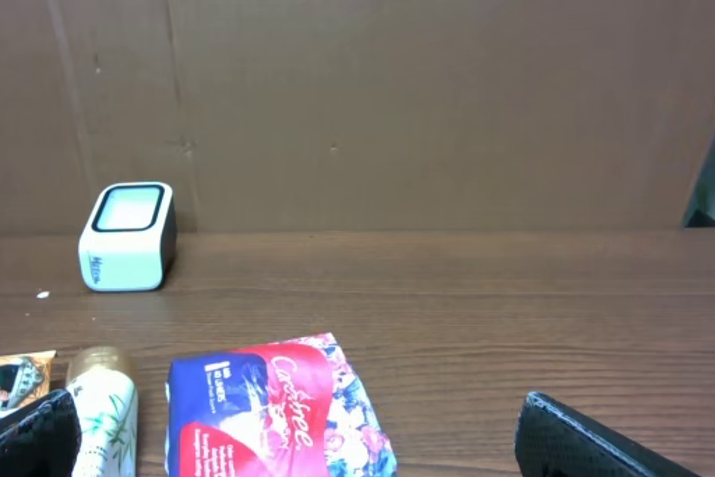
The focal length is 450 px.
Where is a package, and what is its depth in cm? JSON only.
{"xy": [278, 439], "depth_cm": 24.2}
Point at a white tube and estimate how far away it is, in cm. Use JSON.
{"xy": [101, 389], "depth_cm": 29.0}
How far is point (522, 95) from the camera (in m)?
0.544
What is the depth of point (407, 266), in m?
0.536
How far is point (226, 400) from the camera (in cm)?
27.1
